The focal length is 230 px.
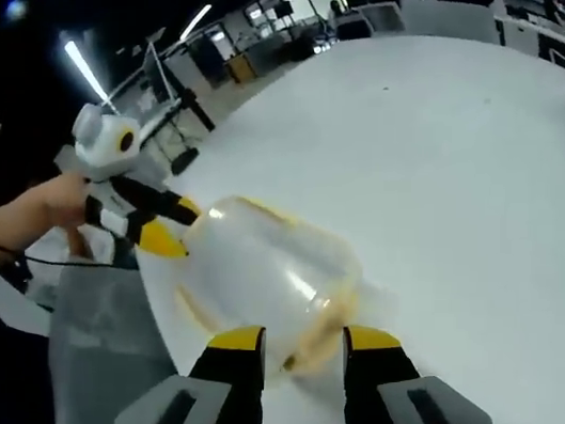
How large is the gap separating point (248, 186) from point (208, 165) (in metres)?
0.201

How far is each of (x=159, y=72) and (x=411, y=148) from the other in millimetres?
759

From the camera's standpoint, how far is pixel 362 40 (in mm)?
770

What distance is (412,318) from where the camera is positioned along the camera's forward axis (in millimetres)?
148

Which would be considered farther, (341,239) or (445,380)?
(341,239)

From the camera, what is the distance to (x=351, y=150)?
1.018 ft

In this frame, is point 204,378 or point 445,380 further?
point 445,380

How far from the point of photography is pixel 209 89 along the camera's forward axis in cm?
487.9

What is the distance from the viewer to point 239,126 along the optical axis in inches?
23.20

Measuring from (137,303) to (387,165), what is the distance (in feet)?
1.534

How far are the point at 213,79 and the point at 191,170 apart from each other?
17.786ft

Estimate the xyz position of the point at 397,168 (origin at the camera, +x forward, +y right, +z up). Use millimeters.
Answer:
(250, 141, 56)

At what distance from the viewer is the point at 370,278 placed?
19.0cm

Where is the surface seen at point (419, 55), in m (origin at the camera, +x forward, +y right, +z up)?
(0.449, 0.382, 0.467)

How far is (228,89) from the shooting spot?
4714mm

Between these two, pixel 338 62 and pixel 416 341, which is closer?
pixel 416 341

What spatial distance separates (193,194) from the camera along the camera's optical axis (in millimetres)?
461

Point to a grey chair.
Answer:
(101, 330)
